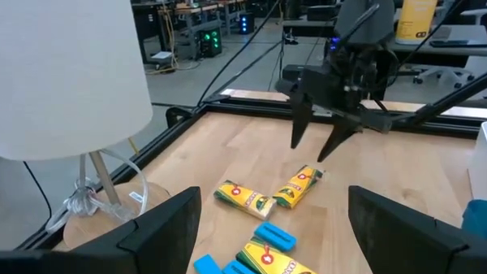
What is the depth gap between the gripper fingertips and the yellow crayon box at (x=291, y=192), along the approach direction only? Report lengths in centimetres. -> 26 cm
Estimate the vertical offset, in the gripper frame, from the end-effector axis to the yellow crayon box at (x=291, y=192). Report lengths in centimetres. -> down by 15 cm
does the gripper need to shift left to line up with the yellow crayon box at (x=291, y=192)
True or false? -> false
